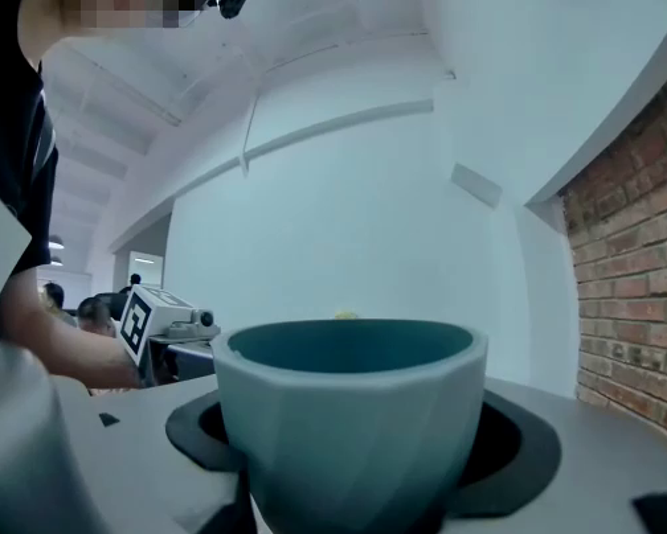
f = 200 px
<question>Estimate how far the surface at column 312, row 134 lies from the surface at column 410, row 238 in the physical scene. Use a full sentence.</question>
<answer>The direct distance between the surface at column 410, row 238 and the surface at column 312, row 134 works out to 897 mm.</answer>
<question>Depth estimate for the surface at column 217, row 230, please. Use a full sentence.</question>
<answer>The surface at column 217, row 230 lies at roughly 1311 mm from the camera.</answer>
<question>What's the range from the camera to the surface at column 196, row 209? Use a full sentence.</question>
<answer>The depth at the surface at column 196, row 209 is 1475 mm.</answer>
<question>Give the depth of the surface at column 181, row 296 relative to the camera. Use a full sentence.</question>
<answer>The estimated depth of the surface at column 181, row 296 from the camera is 1395 mm.</answer>
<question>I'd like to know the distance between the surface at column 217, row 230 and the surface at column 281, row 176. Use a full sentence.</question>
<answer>As the crow flies, the surface at column 217, row 230 to the surface at column 281, row 176 is 593 mm.</answer>
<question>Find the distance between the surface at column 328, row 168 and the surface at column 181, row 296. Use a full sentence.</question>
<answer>The Euclidean distance from the surface at column 328, row 168 to the surface at column 181, row 296 measures 1444 mm.</answer>
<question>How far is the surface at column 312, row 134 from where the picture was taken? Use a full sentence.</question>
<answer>From the viewpoint of this photo, the surface at column 312, row 134 is 1112 mm away.</answer>
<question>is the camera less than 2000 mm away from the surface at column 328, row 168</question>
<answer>Yes.</answer>
